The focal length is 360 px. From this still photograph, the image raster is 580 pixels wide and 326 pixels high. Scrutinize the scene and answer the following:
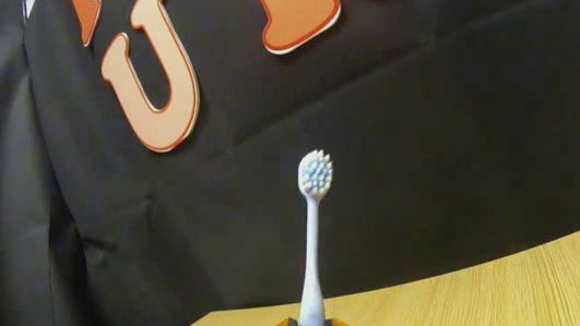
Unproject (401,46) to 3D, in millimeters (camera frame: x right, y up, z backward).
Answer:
(123, 149, -359)

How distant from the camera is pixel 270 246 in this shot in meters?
0.552

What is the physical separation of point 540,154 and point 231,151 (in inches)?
16.88

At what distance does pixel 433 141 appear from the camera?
37.5cm

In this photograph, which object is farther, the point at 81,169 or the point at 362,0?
the point at 81,169

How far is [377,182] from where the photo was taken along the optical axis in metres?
0.427

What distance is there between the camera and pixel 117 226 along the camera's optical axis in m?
0.754

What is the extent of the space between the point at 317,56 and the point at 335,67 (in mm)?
29

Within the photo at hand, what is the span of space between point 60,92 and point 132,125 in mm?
377

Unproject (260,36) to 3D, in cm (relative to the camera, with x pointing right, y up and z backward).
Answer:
(-4.1, 19.6, -44.9)

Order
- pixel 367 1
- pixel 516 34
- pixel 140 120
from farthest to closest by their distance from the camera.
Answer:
pixel 140 120 → pixel 367 1 → pixel 516 34

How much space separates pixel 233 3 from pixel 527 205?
489 mm

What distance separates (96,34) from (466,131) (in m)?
0.784

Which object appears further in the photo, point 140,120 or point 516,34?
point 140,120

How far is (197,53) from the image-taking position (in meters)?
0.520

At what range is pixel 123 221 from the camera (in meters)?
0.732

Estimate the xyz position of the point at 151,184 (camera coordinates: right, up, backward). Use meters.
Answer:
(-0.282, -0.049, -0.673)

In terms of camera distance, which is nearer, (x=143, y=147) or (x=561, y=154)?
(x=561, y=154)

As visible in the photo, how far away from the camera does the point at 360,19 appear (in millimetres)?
371

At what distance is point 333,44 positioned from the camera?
15.74 inches

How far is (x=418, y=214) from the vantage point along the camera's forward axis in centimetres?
40.9

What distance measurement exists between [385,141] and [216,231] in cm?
34.6

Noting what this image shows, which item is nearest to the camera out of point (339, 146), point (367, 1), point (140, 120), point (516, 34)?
point (516, 34)
